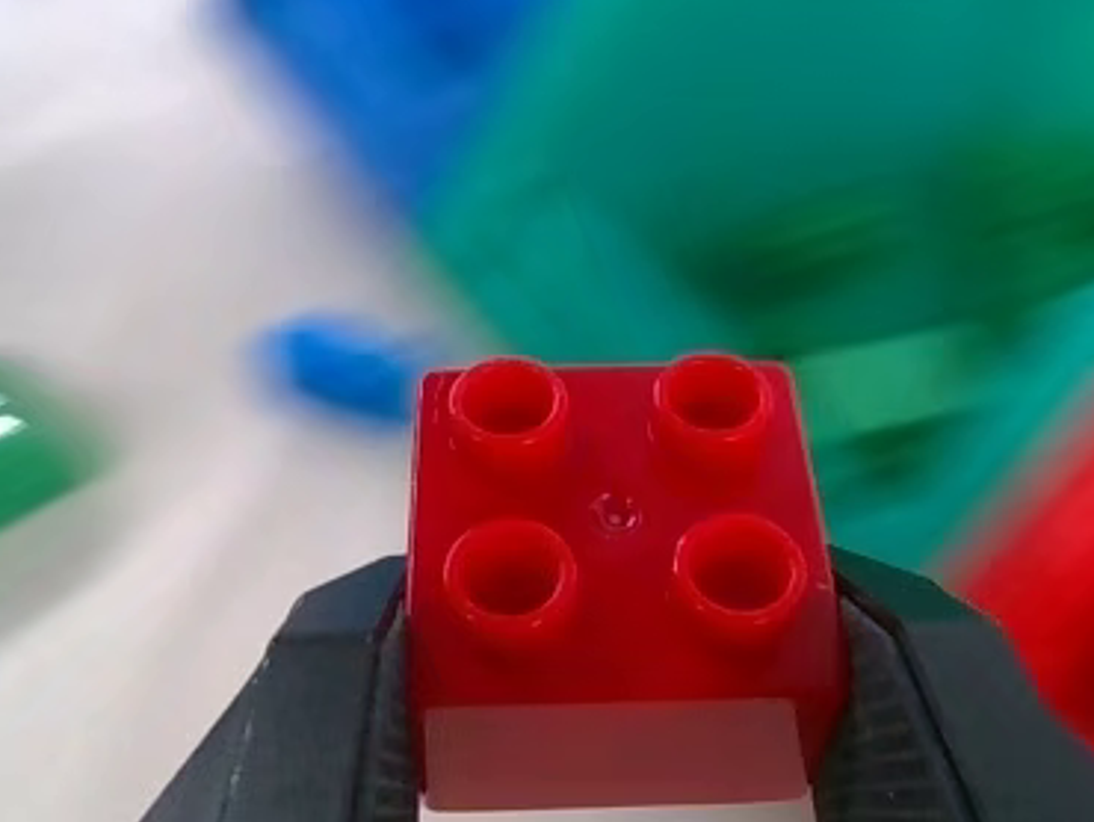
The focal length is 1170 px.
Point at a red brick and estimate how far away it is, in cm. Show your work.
Position in the image: (619, 575)
Opposite edges: (616, 367), (628, 805)
Size in pixels = √((628 - 616)² + (805 - 367)²) = 438 px
True size ≈ 3.5 cm
Depth = focal length · true size / size in pixels = 1170 · 3.5 / 438 = 9.3 cm
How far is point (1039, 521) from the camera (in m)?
0.130
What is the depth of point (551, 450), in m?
0.090
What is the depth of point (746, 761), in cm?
8.6
